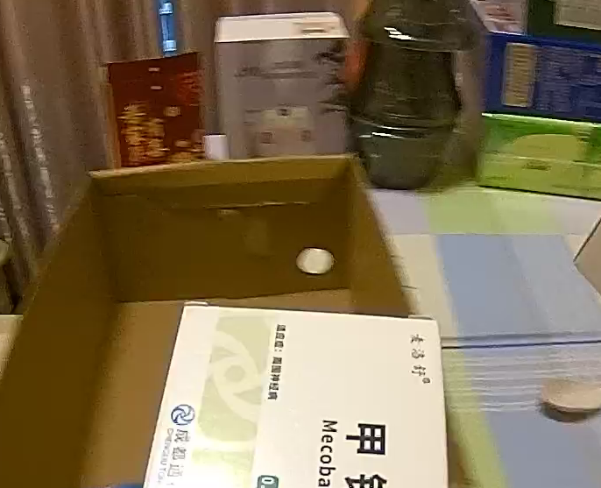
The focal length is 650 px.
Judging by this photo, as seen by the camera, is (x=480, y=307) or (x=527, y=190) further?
(x=527, y=190)

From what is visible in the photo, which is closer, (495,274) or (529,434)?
(529,434)

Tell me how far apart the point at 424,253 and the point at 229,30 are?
0.314 meters

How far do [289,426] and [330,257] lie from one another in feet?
1.369

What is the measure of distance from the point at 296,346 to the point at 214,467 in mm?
37

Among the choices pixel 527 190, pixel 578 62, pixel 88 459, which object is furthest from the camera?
pixel 527 190

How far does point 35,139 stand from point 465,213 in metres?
1.325

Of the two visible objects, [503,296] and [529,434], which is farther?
[503,296]

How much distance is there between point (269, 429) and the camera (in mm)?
141

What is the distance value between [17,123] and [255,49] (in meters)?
1.217

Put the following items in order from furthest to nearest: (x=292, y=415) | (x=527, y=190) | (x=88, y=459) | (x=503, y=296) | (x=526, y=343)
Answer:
(x=527, y=190), (x=503, y=296), (x=526, y=343), (x=88, y=459), (x=292, y=415)

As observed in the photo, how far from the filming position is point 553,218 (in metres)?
0.695

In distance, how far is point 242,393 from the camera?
14.7cm

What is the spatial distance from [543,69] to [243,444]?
0.649 metres

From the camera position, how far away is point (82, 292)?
0.458 metres

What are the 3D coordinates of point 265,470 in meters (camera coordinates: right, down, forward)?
(-0.008, 0.048, 0.134)

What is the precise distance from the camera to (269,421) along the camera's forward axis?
14.2 cm

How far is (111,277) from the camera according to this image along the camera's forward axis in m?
0.542

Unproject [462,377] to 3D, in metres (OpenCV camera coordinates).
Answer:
(0.123, 0.099, 0.481)

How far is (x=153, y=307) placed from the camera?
0.561 metres

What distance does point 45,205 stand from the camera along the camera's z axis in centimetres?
173.8

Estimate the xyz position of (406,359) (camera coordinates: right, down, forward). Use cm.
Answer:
(2.6, 2.8, 15.5)

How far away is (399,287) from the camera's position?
1.182ft
